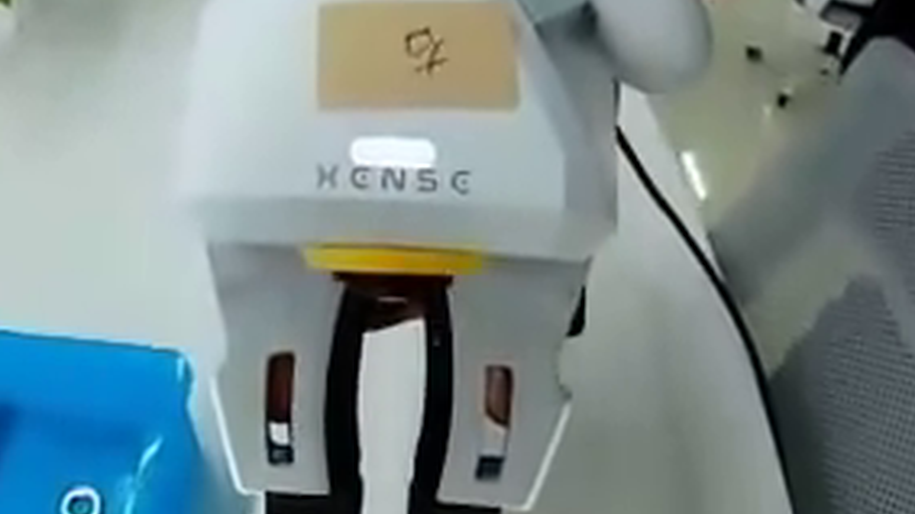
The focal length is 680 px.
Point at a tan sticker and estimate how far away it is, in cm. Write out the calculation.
Position in the image: (386, 53)
Opposite edges: (318, 54), (515, 54)
Size in pixels = 515 − 318 = 197 px
Physical size ≈ 2.5 cm
Depth = focal length × physical size ÷ size in pixels = 680 × 2.5 ÷ 197 = 8.6 cm
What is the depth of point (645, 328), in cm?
32.0
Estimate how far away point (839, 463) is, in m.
0.270
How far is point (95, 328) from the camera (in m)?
0.325
